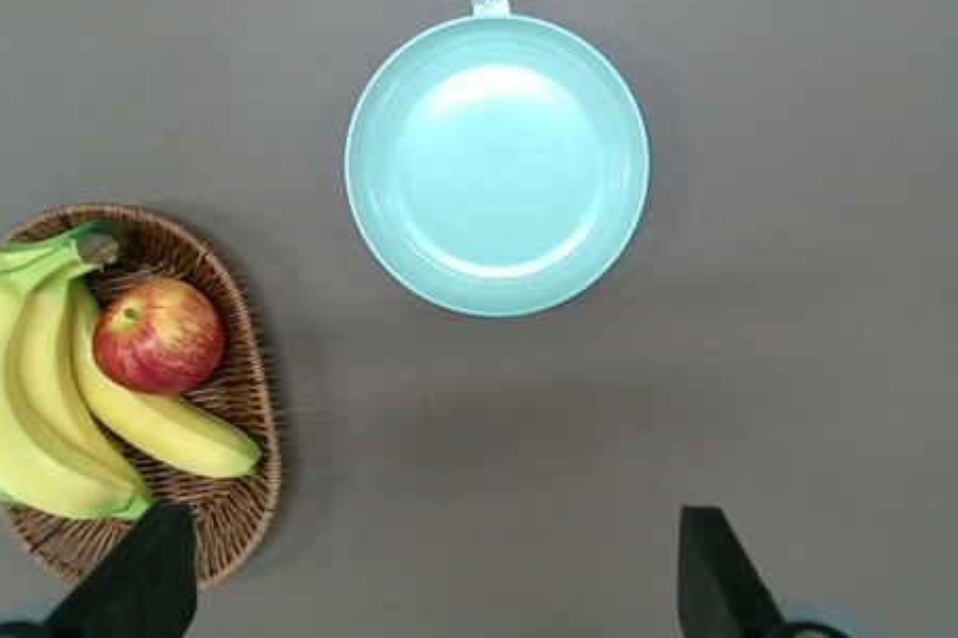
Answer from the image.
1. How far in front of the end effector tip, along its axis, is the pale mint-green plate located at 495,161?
Still 39.4 centimeters.
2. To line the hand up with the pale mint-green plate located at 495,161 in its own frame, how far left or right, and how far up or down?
Go 1.3 centimeters right and 6.3 centimeters up.
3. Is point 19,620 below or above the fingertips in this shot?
In the shot, point 19,620 is below the fingertips.
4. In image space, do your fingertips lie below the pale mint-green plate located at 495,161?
Yes.
